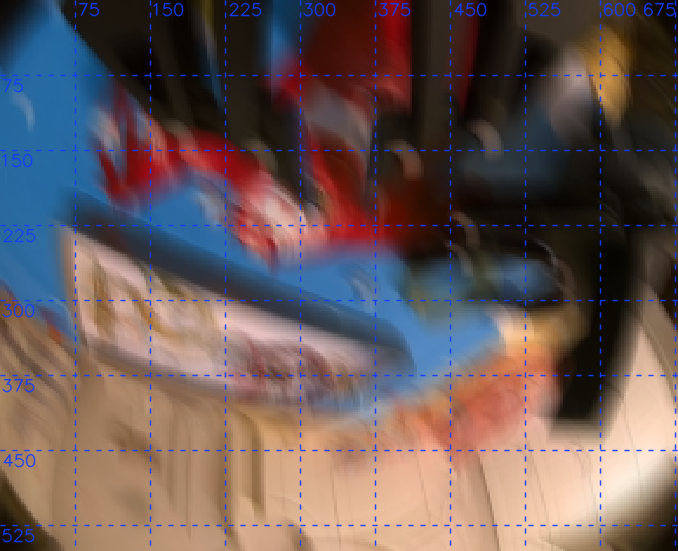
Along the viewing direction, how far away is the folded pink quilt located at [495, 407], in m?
I'd say 0.787 meters.
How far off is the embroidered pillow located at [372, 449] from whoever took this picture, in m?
It's about 0.780 meters away.
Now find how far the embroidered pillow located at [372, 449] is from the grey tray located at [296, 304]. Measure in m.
~0.880 meters
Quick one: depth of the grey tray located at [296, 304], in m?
Somewhere near 0.179 meters.
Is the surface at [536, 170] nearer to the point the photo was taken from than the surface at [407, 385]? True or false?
True
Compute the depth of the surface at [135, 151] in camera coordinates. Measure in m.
I'd say 0.100 meters.
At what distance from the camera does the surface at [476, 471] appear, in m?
Maybe 1.455 meters.
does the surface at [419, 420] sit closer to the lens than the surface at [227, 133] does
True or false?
False
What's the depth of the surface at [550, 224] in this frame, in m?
Maybe 0.082 meters.
